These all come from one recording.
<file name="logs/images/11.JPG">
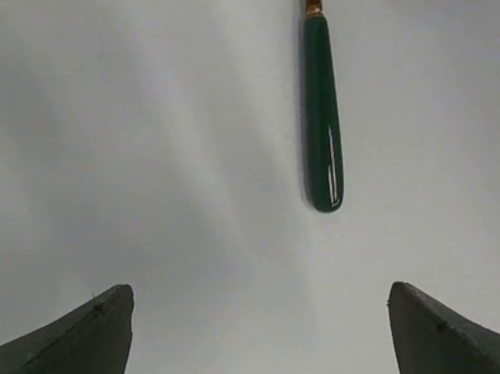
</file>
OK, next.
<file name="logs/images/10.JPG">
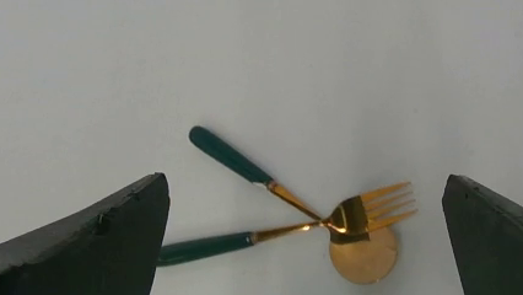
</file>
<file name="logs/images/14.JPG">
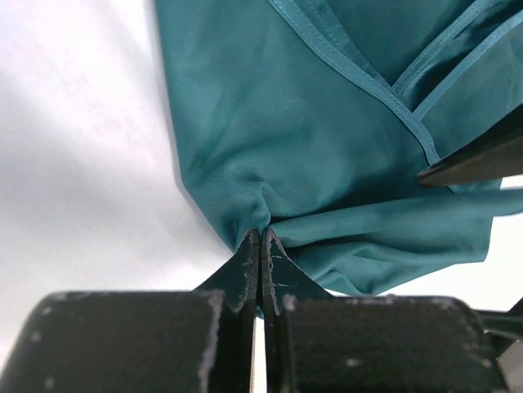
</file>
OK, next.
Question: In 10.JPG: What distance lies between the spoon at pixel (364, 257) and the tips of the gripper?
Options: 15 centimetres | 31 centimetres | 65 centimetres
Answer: 15 centimetres

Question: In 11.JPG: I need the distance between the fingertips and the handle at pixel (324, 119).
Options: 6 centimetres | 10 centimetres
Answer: 10 centimetres

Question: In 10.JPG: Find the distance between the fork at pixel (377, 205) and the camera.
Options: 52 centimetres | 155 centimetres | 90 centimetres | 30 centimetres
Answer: 30 centimetres

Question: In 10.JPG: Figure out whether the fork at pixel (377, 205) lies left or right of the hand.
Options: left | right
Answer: right

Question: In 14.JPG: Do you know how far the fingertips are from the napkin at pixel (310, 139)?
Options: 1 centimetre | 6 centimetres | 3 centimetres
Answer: 6 centimetres

